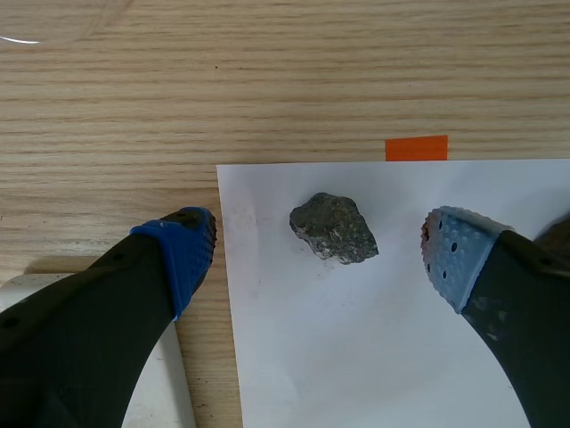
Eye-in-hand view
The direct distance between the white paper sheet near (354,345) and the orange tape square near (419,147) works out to 3in.
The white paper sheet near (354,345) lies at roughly 6in from the camera.
